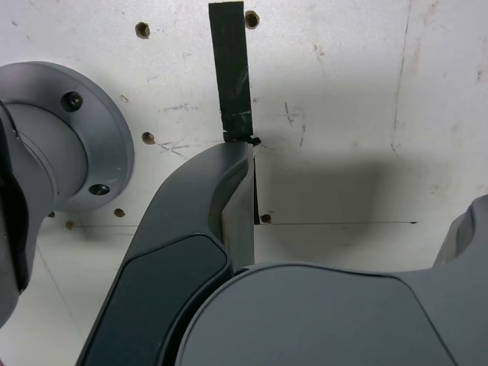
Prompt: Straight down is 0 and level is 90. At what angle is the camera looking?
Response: Around 27°.

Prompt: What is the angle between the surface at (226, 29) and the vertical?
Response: Around 90°.

